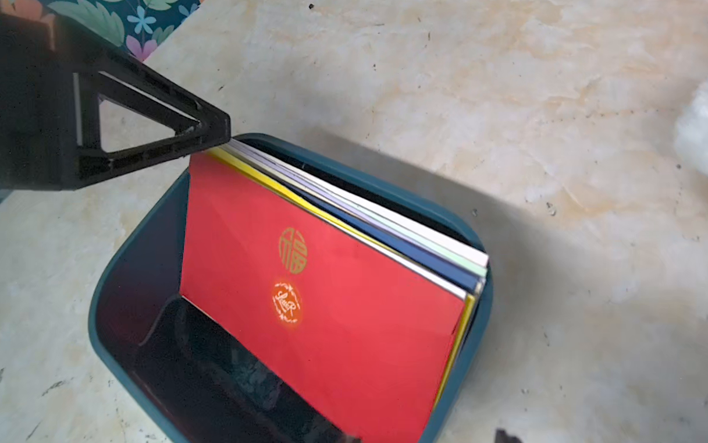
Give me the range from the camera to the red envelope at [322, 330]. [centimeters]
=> 22.2cm
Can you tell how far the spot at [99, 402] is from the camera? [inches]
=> 12.7in
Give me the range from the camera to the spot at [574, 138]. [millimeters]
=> 276mm
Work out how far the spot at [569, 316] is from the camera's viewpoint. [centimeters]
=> 22.0cm
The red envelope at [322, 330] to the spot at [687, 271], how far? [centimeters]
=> 21.8cm
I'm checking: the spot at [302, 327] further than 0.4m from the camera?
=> no
